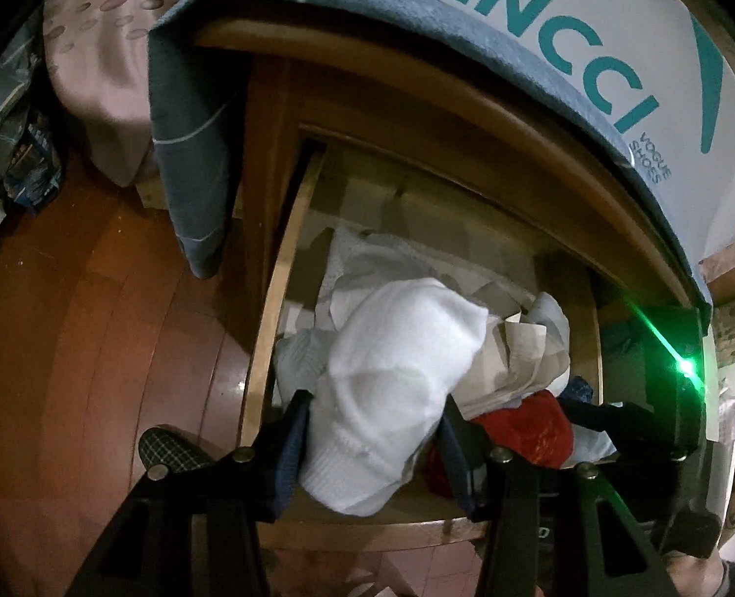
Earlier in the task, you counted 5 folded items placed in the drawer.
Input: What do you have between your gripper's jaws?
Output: A folded white knitted item
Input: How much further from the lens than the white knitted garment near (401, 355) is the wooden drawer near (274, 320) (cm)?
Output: 7.5
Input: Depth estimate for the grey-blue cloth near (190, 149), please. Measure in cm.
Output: 12.9
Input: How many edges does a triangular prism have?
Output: Nine edges
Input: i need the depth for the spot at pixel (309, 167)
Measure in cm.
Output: 22.3
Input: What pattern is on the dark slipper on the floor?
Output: It has a checked pattern of thin light lines.
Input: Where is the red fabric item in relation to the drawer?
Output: The red fabric item is inside the open drawer, among other cloth items.
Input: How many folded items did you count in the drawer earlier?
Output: 5 items
